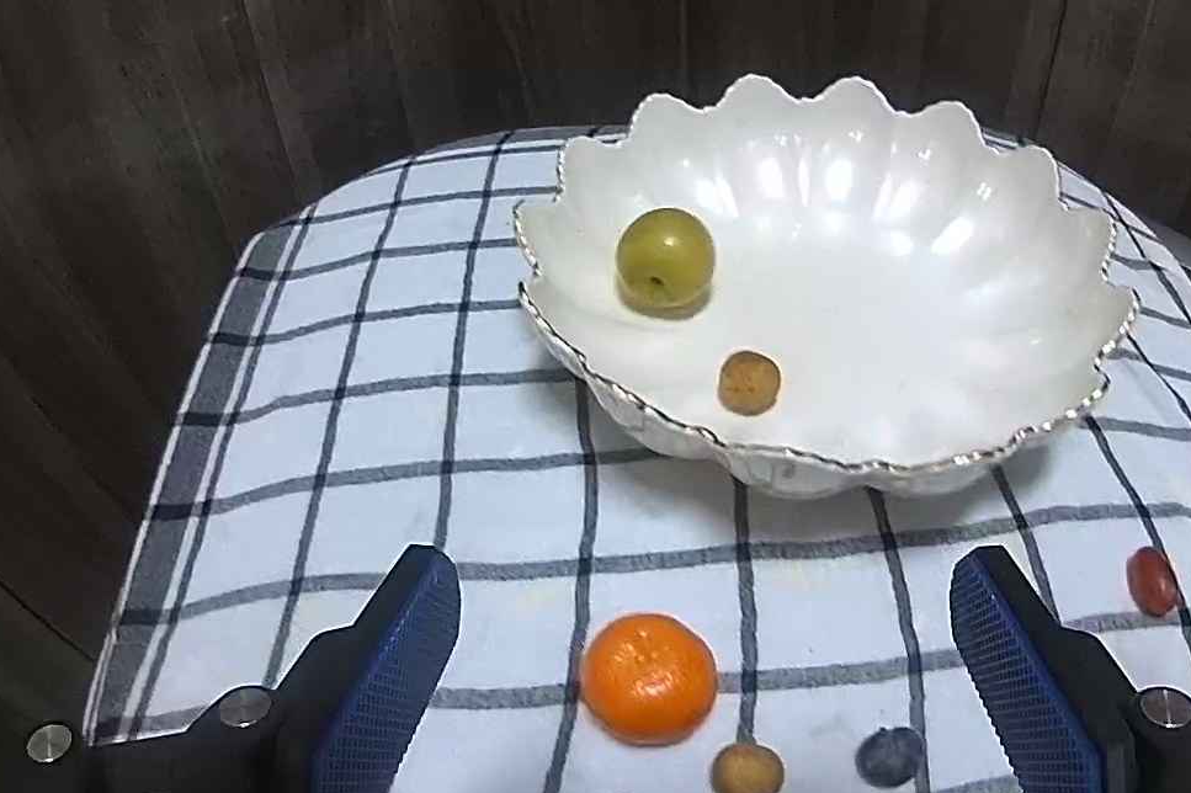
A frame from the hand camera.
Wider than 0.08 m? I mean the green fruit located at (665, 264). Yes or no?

No.

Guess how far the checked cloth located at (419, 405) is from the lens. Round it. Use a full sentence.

Seen from the camera, the checked cloth located at (419, 405) lies at a depth of 34 cm.

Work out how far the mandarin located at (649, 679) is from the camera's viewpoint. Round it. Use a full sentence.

In camera coordinates, the mandarin located at (649, 679) has a depth of 22 cm.

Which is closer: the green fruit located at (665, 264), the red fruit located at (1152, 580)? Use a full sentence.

Of the green fruit located at (665, 264) and the red fruit located at (1152, 580), the one in front from the camera's view is the red fruit.

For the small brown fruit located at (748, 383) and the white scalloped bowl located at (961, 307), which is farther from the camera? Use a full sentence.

Checking the small brown fruit located at (748, 383) against the white scalloped bowl located at (961, 307), the farther from the camera turns out to be the white scalloped bowl.

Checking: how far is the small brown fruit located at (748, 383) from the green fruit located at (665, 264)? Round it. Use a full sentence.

A straight line from the small brown fruit located at (748, 383) to the green fruit located at (665, 264) would be 8 cm long.

